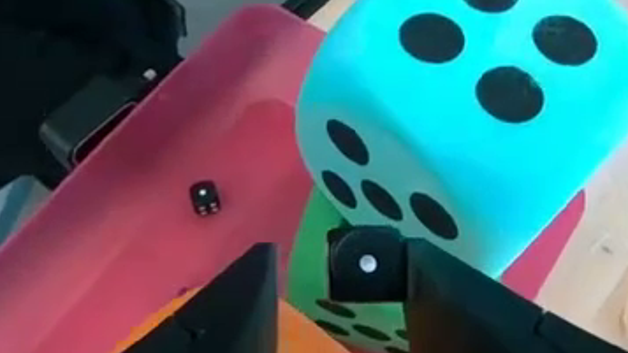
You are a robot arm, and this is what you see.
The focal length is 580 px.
Query: After the wrist spins the camera half a turn around its viewing axis, where would the green die near 366,325 be relative to the teal die near 481,85: left or right?
[A] left
[B] right
Result: [B] right
Query: Which is horizontally closer to the image's left edge, the teal die near 481,85 or the green die near 366,325?
[A] the green die
[B] the teal die
Result: [A] the green die
Query: Would it be a mistake to say the green die near 366,325 is farther from the camera than the teal die near 481,85?
[A] yes
[B] no
Result: [B] no
Query: Rejecting the object shown higher in the frame, which of the green die near 366,325 or the teal die near 481,85 would be chosen?
[A] the teal die
[B] the green die
Result: [B] the green die
Query: If a horizontal line sweeps down the photo from its top edge, which would it touch first, the teal die near 481,85 or the green die near 366,325?
[A] the teal die
[B] the green die
Result: [A] the teal die
